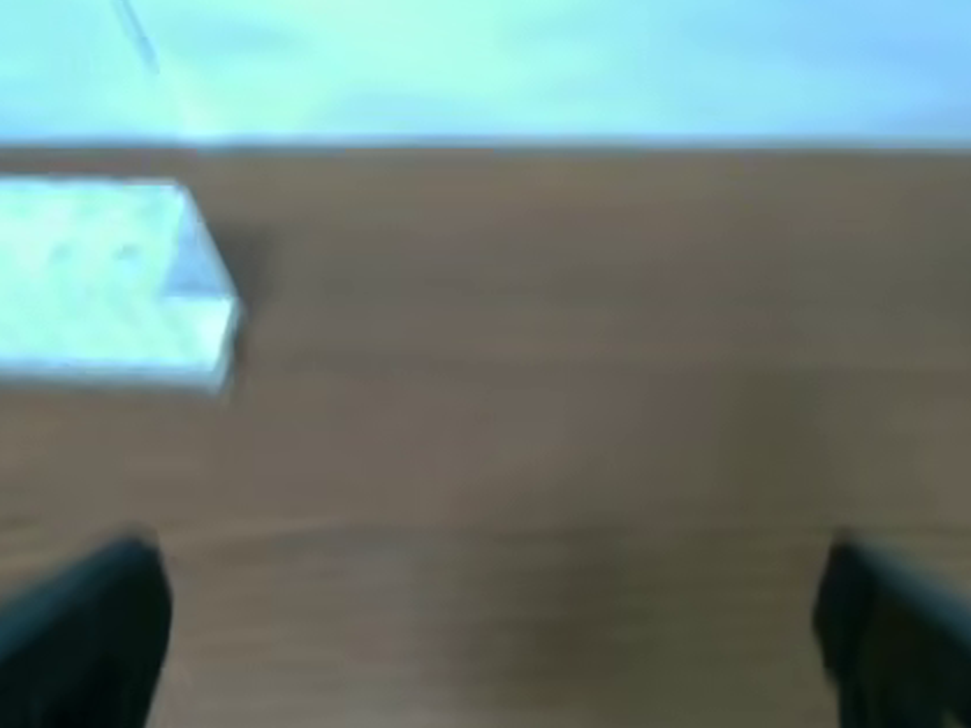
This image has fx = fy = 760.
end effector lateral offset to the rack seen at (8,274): 8.6 inches left.
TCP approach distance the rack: 9.2 inches.
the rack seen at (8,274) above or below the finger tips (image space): Above.
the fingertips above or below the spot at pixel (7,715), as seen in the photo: Above.
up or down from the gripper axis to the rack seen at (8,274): Down.
